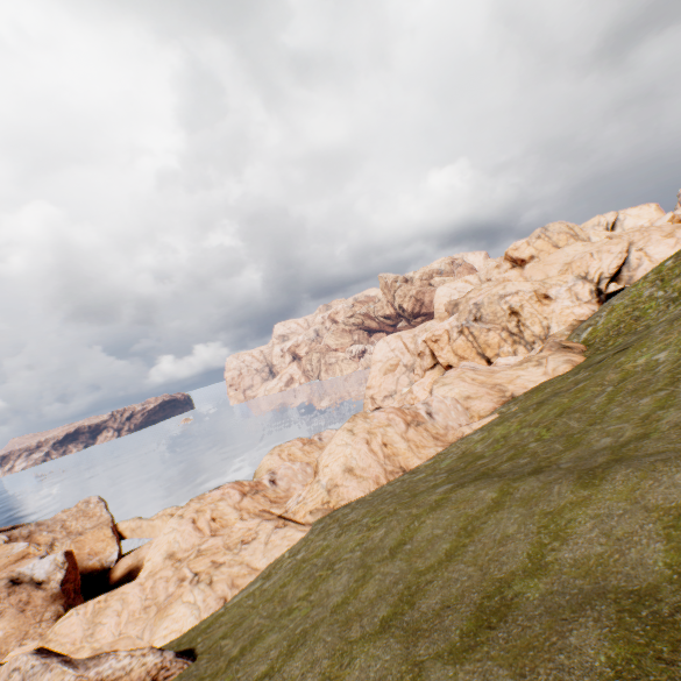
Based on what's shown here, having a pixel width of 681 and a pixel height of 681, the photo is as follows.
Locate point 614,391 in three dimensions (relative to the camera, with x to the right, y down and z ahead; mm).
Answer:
(15841, 3020, 21183)

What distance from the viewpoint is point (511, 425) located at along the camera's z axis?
26791mm

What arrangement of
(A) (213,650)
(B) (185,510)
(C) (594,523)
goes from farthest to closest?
(B) (185,510)
(A) (213,650)
(C) (594,523)

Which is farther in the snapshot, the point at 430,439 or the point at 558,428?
the point at 430,439

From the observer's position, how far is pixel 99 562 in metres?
52.1

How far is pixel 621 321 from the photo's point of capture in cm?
4477

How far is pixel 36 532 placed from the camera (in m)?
59.7

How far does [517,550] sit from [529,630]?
138 inches

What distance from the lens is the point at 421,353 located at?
7846 cm

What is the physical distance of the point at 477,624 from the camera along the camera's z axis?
25.5ft

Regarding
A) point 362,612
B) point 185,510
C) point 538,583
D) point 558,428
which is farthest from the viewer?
point 185,510

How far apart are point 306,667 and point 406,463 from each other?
21.1 metres

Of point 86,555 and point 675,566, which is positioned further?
point 86,555

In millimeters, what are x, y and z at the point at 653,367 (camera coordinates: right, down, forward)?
(17944, 1590, 20954)

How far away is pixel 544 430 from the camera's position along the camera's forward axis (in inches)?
873

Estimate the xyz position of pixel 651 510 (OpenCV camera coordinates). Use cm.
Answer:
(753, 414, 880)

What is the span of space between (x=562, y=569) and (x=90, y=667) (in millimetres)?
18496

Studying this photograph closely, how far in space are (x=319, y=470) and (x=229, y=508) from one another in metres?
8.38

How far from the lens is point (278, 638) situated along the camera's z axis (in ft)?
41.8

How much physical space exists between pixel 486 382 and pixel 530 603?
127 ft

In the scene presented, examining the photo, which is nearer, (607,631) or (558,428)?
(607,631)

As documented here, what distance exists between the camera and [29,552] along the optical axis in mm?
40115

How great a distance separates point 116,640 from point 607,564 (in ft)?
79.2
